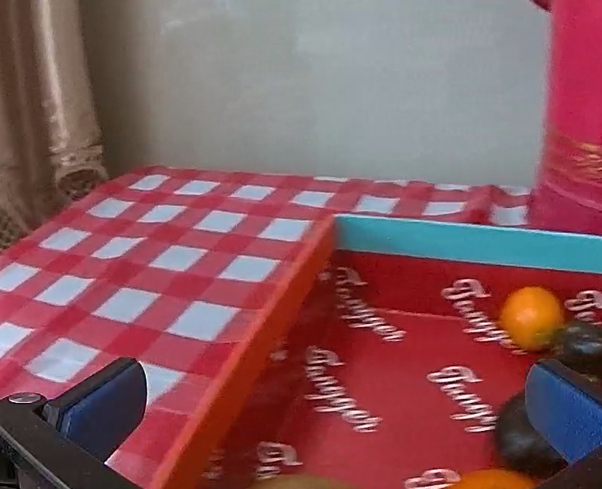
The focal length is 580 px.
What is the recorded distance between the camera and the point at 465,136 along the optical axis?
51.7cm

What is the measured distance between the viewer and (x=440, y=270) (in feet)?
1.012

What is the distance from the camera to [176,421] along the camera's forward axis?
0.258 metres

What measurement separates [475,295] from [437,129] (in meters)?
0.257

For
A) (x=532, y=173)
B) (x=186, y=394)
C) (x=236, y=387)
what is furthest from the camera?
(x=532, y=173)

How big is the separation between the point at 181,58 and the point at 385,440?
0.473 m

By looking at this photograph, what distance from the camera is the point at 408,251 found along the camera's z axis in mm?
310

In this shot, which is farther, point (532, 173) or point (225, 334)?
point (532, 173)

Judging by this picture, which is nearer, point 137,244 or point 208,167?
point 137,244

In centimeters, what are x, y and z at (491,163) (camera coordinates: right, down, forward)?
(17.7, -7.5, 51.7)

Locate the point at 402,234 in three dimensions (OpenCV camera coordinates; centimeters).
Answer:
(5.4, -0.5, 30.7)

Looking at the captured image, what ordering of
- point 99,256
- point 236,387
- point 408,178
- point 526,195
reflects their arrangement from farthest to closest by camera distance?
point 408,178 → point 526,195 → point 99,256 → point 236,387

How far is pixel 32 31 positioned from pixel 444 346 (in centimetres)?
51.8

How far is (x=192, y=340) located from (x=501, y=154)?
0.341 meters

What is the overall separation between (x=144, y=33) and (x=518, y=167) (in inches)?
16.25

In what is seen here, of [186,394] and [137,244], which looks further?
[137,244]

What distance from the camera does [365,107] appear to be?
53.8cm

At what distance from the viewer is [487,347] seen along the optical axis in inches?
11.42

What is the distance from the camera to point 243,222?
0.454m

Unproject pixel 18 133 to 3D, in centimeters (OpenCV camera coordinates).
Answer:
(-30.6, -11.6, 56.4)

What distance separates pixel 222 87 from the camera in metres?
0.582

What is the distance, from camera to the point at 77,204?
50.7 centimetres

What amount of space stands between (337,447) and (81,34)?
0.515 m
